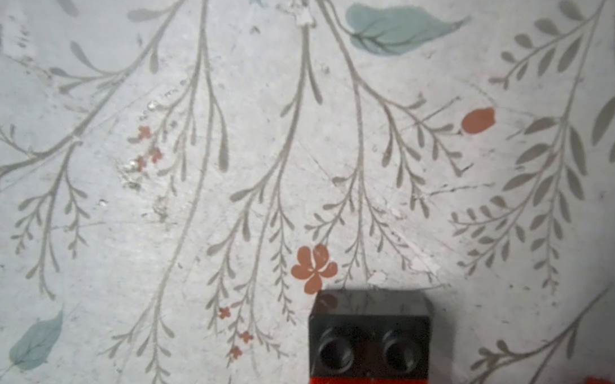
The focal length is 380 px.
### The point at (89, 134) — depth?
12.4cm

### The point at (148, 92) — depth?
11.9cm

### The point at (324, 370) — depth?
9.6cm

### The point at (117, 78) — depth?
12.0cm

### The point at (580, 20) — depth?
9.5cm

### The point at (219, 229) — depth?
12.1cm

